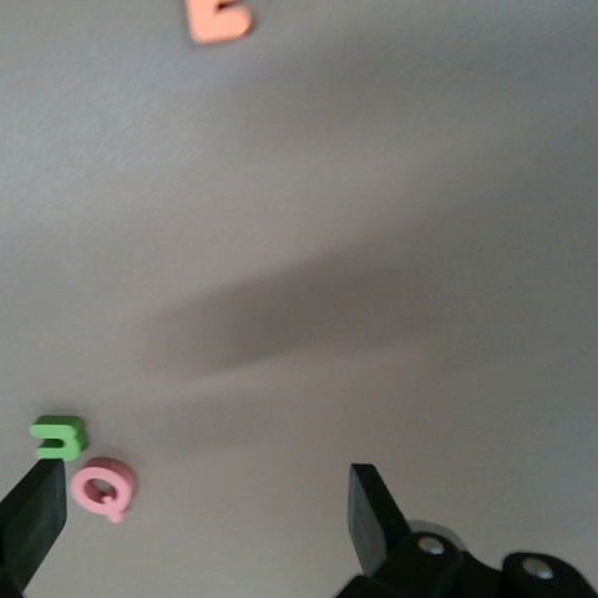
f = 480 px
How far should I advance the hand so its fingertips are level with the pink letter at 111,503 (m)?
0.095 metres ahead.
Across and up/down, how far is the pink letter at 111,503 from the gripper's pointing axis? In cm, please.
Move 5.9 centimetres to the left and 5.6 centimetres down.
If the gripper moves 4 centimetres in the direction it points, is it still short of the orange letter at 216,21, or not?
no
